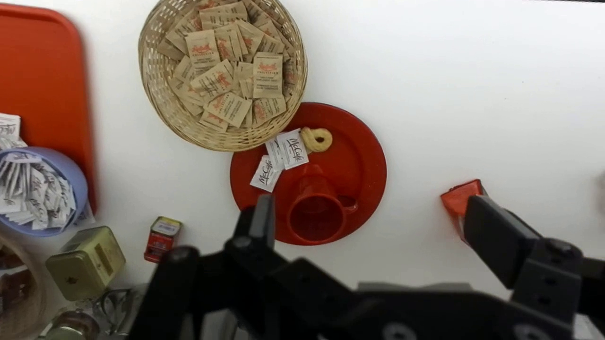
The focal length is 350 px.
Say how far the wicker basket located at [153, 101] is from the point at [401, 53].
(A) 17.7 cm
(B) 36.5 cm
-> (B)
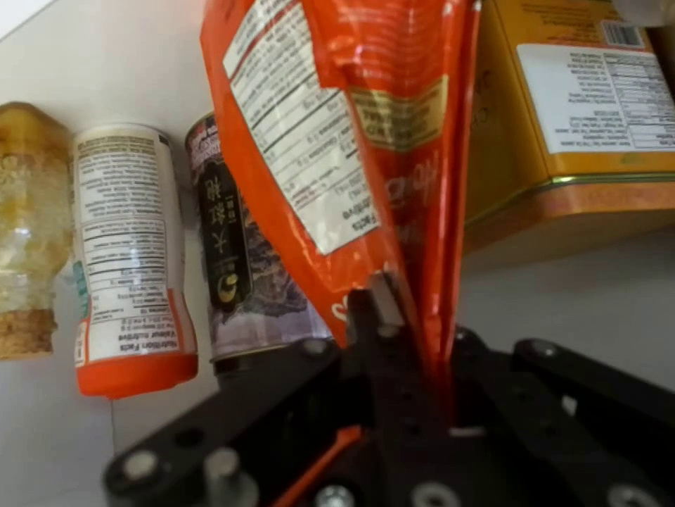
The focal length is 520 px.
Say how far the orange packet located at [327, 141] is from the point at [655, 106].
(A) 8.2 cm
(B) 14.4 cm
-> (B)
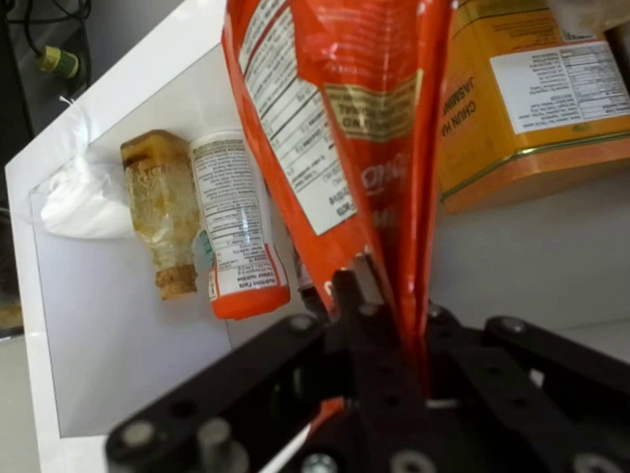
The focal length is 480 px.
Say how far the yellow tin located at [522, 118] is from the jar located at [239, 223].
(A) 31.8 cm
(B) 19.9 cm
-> (B)
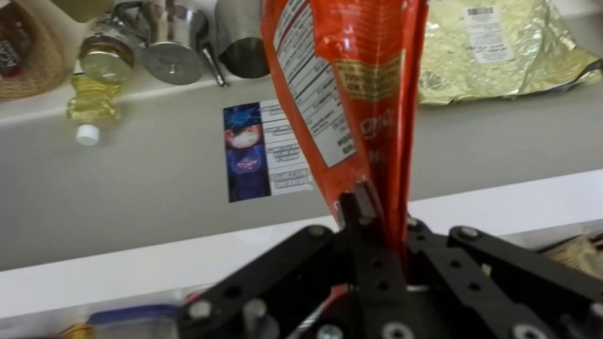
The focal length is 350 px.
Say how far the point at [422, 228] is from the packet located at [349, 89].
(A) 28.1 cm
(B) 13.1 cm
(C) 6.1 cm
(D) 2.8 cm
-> (C)
